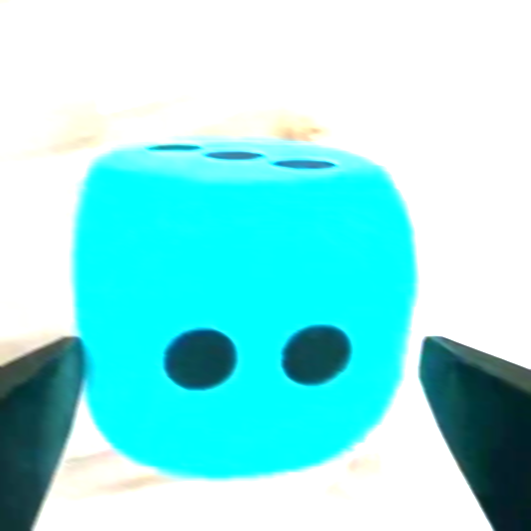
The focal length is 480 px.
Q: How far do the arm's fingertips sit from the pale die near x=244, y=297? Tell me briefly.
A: The pale die near x=244, y=297 is 21 mm away.
